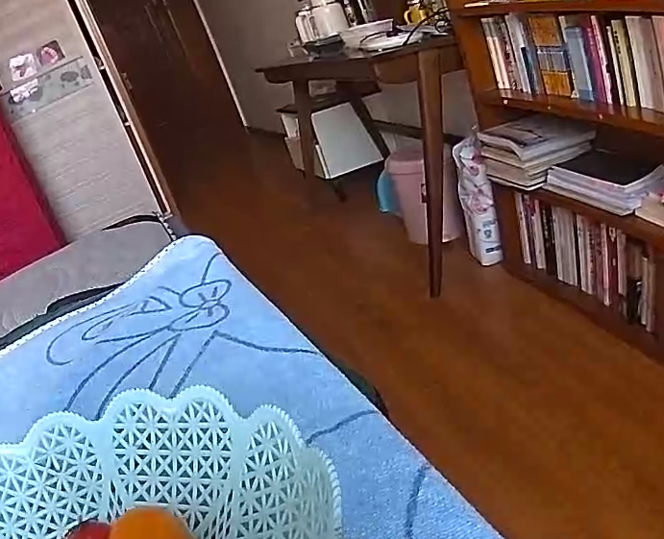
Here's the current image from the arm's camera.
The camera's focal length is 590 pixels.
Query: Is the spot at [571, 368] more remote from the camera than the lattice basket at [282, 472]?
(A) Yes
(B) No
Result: (A)
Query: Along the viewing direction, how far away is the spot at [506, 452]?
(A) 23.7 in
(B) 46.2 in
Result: (B)
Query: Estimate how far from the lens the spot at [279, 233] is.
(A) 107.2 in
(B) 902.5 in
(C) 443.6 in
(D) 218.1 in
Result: (A)
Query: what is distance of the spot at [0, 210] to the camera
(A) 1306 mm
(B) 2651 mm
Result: (B)
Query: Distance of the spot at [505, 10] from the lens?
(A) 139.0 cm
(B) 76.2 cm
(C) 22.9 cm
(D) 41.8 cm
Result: (A)
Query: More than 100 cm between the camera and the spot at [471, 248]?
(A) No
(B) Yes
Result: (B)
